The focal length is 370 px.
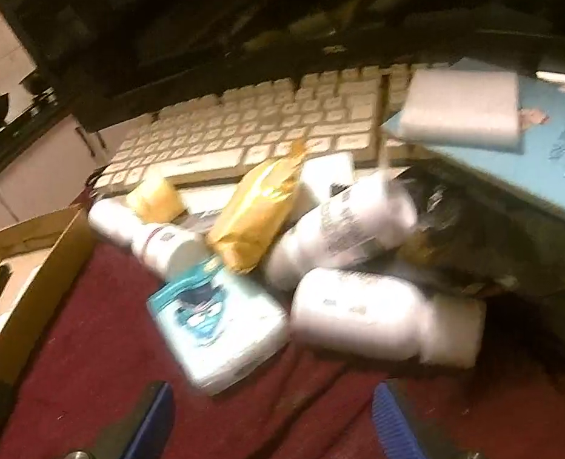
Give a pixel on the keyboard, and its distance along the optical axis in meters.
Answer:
(242,137), 0.313 meters

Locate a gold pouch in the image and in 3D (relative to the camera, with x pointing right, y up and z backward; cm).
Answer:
[260,210], at (-1.1, 1.0, -19.1)

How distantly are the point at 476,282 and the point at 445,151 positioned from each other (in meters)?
0.12

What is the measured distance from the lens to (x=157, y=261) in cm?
21.9

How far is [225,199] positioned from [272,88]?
134mm

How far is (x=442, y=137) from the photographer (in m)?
0.21

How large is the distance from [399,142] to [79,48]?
14.65 inches

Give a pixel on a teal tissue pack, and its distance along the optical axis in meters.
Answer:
(218,331), 0.177 meters

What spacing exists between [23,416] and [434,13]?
1.416ft

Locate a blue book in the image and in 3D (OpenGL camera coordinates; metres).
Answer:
(551, 155), at (0.156, 0.051, -0.175)

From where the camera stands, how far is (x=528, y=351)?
133 mm

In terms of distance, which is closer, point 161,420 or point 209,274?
point 161,420

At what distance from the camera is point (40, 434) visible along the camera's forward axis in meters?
0.17

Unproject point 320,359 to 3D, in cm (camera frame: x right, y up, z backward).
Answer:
(1.8, -6.0, -16.6)

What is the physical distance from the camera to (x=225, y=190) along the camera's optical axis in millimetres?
294

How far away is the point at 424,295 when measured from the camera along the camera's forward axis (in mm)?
141

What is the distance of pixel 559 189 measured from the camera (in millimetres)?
159

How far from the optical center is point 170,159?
0.33 m

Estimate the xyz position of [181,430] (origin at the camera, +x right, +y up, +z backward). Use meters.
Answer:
(-0.049, -0.095, -0.156)

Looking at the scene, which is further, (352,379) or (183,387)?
(183,387)

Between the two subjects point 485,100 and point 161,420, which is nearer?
point 161,420
